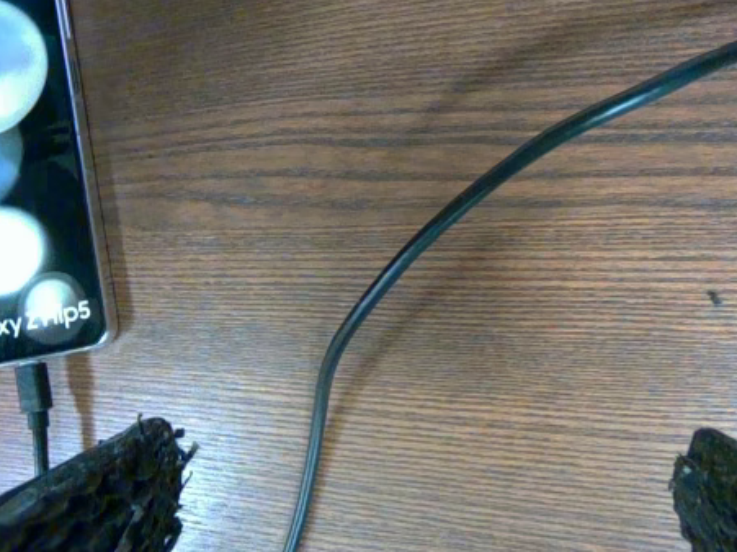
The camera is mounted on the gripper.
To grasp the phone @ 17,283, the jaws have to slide left.
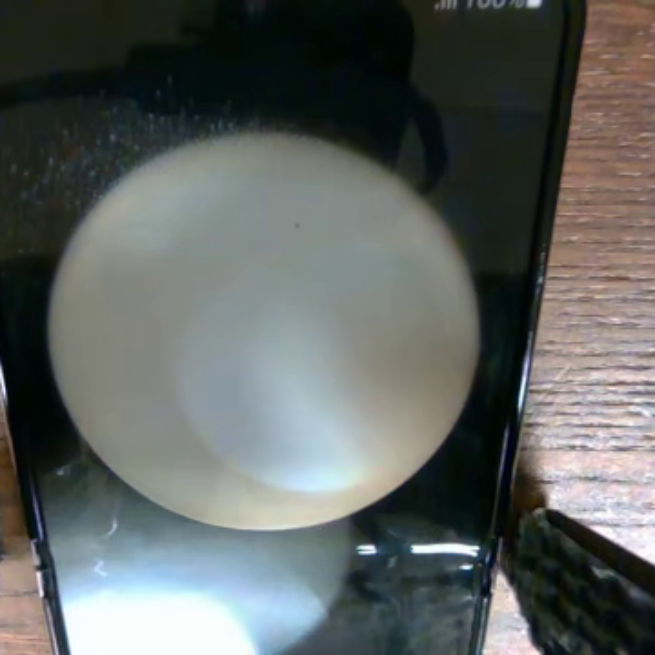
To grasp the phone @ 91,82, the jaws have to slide left.
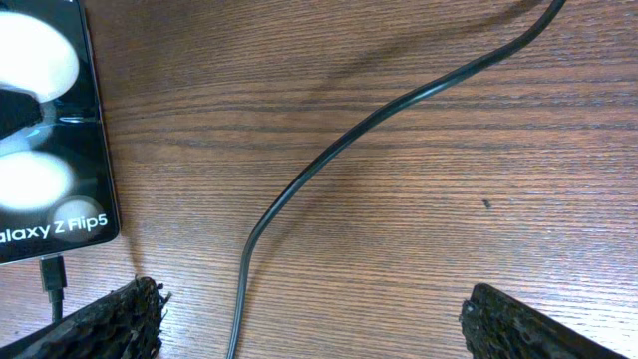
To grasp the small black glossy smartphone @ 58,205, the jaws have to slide left.
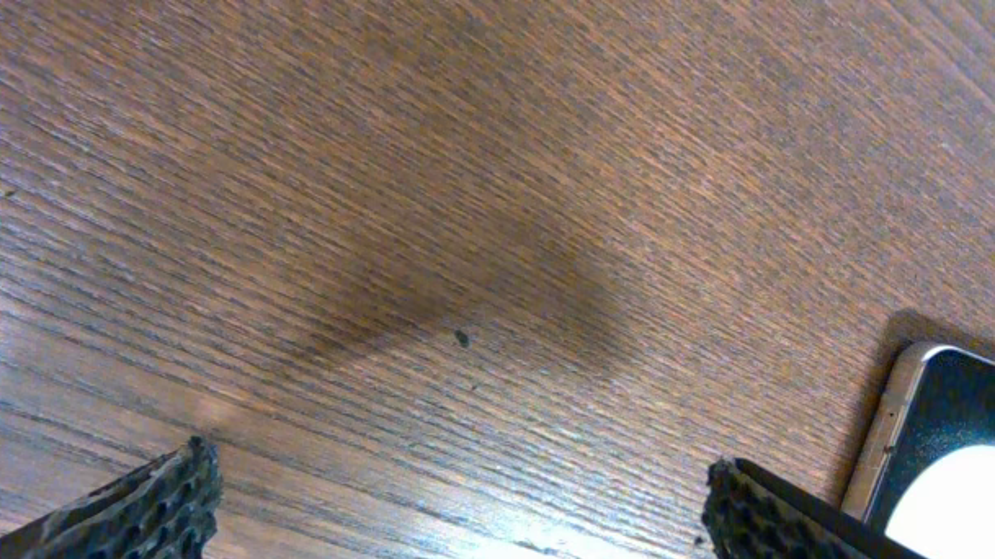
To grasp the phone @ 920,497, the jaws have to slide right.
